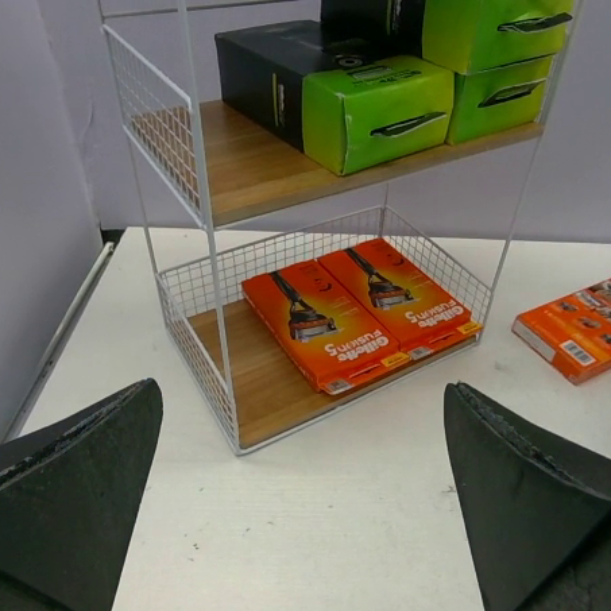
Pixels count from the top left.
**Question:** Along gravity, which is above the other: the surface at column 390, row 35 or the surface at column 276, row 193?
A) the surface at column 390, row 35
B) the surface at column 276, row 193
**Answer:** A) the surface at column 390, row 35

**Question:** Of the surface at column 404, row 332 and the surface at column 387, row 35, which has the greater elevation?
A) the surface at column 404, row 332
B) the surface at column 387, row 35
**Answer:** B) the surface at column 387, row 35

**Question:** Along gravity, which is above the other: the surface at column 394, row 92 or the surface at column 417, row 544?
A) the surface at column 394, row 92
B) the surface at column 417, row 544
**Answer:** A) the surface at column 394, row 92

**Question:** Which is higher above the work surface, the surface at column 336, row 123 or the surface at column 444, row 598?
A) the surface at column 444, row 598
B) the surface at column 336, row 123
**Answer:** B) the surface at column 336, row 123

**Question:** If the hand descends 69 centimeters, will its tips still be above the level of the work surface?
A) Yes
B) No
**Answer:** B) No

